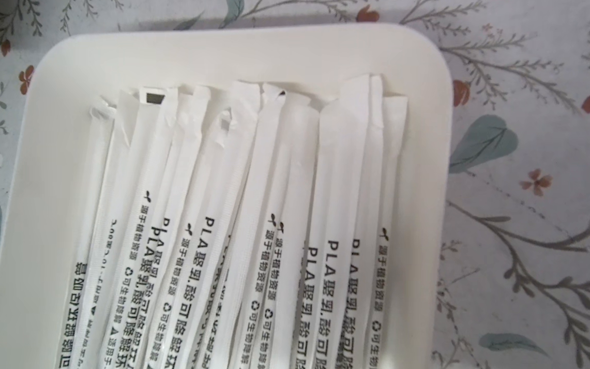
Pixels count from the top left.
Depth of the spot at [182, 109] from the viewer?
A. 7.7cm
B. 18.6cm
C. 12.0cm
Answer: B.
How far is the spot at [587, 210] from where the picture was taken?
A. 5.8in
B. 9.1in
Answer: A.
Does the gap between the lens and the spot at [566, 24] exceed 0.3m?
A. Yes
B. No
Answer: B.
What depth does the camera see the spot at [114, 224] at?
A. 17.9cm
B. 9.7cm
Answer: A.
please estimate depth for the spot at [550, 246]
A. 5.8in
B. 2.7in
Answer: A.
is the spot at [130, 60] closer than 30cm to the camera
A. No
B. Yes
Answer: B.
